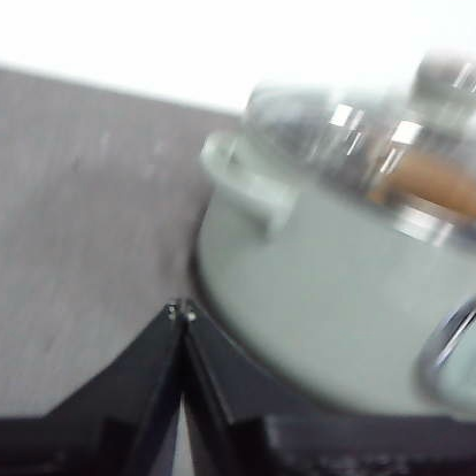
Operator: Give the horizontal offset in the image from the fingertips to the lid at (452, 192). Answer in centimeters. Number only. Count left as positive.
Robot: -22.1
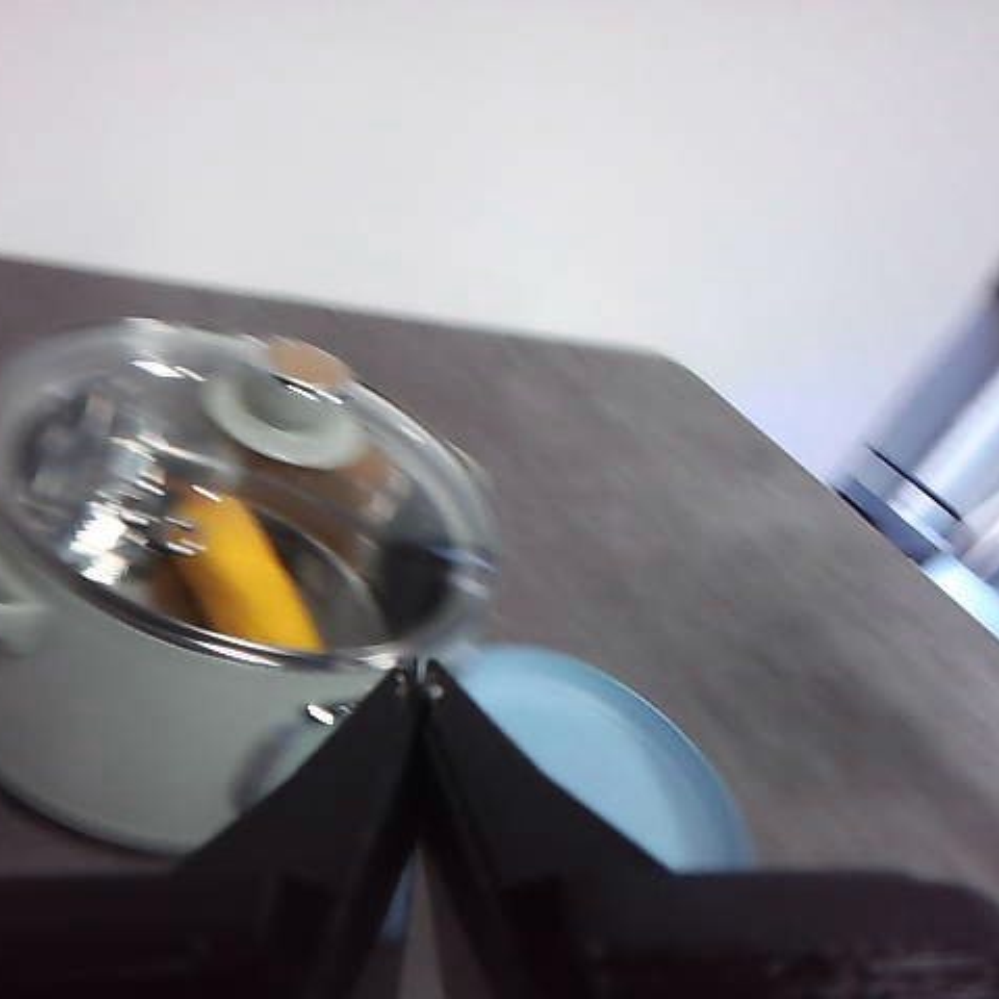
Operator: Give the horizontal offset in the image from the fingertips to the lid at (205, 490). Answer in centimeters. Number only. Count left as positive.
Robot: 11.2
